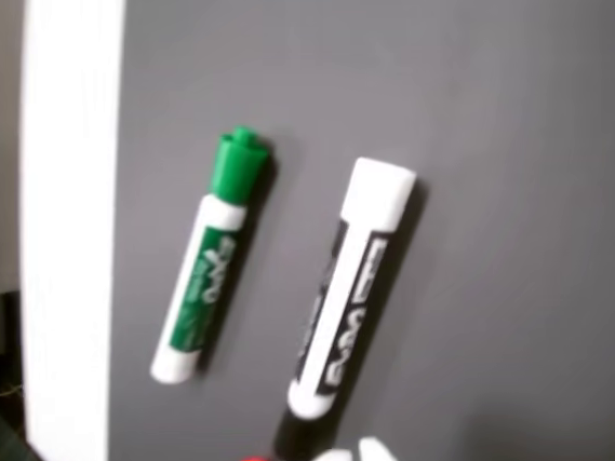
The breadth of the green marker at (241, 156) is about 0.7 inches.
